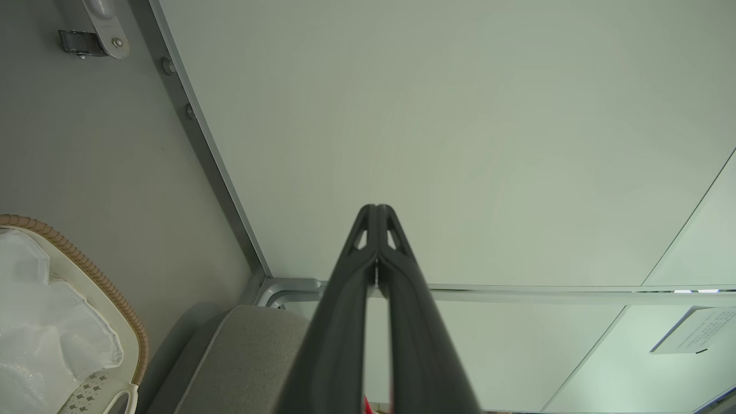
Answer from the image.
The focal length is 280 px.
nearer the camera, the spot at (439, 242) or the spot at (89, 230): the spot at (89, 230)
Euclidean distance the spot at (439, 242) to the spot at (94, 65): 79cm
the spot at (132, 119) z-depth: 51cm
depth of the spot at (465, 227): 70cm
